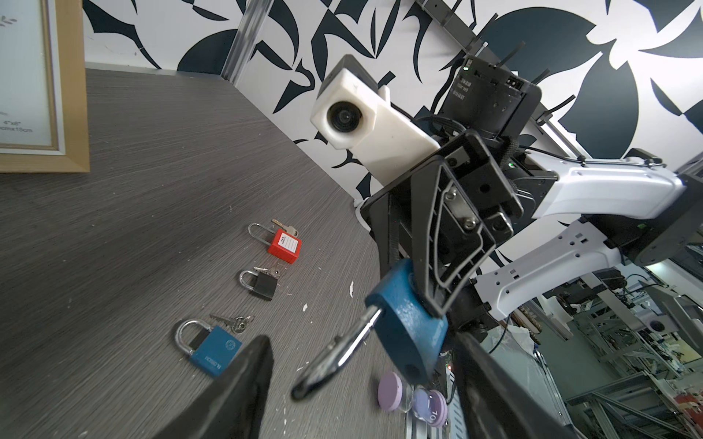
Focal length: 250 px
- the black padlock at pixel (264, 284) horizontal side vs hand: left
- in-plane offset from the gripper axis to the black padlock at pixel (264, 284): left by 128 mm and down by 150 mm
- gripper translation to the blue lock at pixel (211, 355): left by 149 mm, down by 147 mm and forward by 101 mm
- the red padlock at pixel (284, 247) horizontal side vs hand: left
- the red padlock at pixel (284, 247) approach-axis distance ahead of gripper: 265 mm
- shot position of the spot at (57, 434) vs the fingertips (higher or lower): lower
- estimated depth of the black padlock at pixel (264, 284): 339 mm
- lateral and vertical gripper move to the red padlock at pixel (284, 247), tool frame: left by 117 mm and down by 138 mm
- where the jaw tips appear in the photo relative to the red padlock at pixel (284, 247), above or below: below
